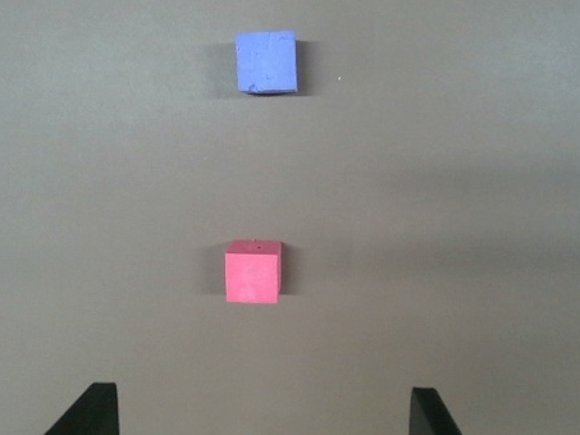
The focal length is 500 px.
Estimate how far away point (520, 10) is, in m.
0.55
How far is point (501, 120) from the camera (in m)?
0.57
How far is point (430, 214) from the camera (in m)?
0.60
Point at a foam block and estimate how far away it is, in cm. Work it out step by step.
Location: (254, 260)
Edge pixels: (253, 241), (253, 302)
Apparent span = 302 - 241 = 61 px
Actual span: about 7.3 cm
Depth = focal length * actual span / apparent span = 500 * 7.3 / 61 = 59.8 cm
